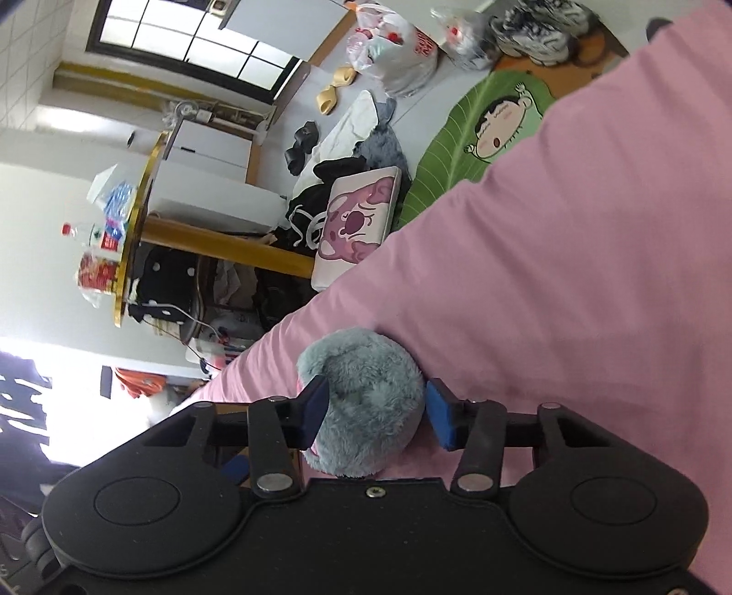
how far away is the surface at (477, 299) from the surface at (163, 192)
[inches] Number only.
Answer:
60.6
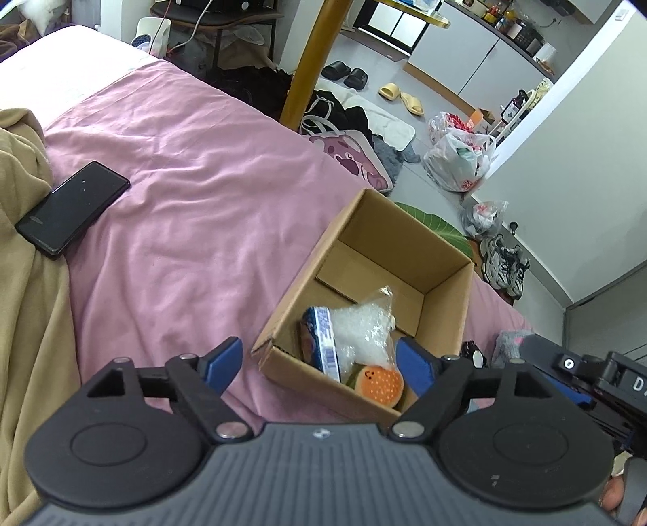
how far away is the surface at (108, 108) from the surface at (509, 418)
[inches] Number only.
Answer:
22.8
